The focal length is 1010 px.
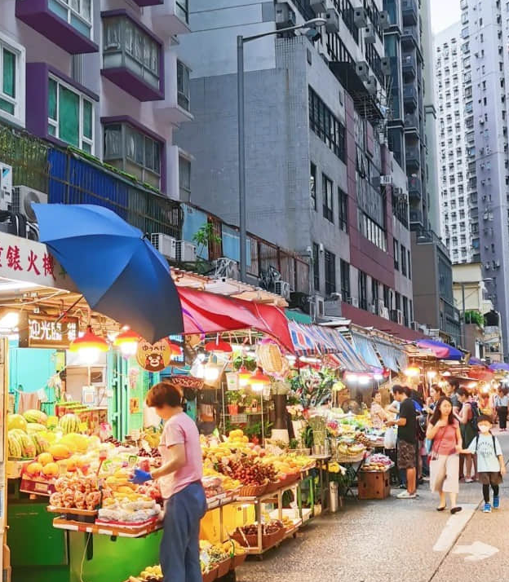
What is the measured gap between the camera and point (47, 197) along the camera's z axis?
19.3m

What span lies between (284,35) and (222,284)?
27.2 m

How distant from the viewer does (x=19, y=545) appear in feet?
29.8

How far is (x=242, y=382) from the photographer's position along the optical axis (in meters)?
15.1

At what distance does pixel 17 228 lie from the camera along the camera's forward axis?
50.5ft

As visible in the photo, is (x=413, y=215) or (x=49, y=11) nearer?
(x=49, y=11)

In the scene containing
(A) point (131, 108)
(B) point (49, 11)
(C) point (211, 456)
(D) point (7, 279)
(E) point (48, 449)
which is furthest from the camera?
(A) point (131, 108)

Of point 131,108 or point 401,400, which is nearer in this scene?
point 401,400

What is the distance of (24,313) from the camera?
33.0 ft

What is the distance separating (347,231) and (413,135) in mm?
31865

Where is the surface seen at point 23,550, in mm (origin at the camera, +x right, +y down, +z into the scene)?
(-1979, 2223, 9052)

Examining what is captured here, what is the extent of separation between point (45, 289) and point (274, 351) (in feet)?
20.7

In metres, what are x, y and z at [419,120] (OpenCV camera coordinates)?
(12.86, -13.30, 77.21)

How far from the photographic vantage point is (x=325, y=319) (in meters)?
28.2

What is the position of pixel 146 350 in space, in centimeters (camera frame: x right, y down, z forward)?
(-133, 72, 1267)

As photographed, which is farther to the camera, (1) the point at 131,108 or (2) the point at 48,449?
(1) the point at 131,108

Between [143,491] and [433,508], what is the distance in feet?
26.3

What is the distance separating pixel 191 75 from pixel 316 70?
4.90 meters

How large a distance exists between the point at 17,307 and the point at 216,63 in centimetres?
3056

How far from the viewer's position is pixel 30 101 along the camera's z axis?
2288 centimetres

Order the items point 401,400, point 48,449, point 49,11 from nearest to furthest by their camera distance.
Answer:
point 48,449
point 401,400
point 49,11

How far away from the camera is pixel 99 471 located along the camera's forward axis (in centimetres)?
950

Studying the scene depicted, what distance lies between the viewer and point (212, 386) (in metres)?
15.8
